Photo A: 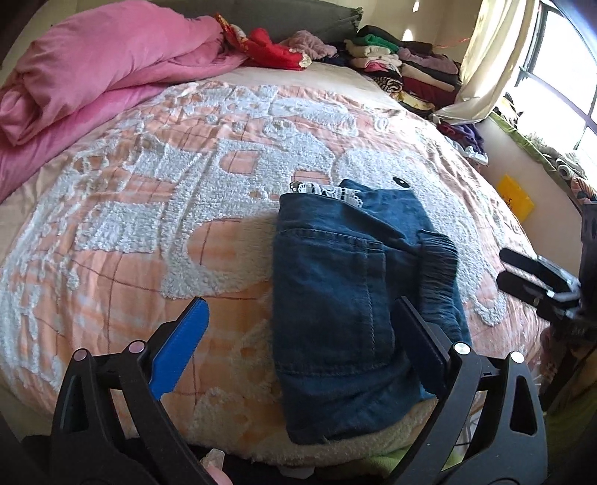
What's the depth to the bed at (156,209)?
8.0 inches

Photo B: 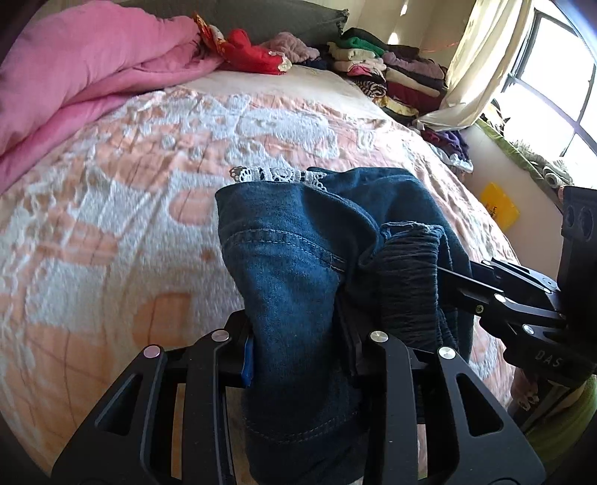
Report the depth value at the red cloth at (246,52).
26.4 inches

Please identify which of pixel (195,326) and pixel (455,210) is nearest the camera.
pixel (195,326)

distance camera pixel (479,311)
3.6 inches

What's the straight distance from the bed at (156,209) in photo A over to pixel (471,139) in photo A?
69.1 inches

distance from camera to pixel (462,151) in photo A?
44.9 inches

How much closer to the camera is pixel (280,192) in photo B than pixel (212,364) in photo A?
0.8 inches

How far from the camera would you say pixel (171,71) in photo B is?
18.7 inches

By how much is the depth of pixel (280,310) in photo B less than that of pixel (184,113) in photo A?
9.7 inches

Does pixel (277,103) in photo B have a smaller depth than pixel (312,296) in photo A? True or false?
false

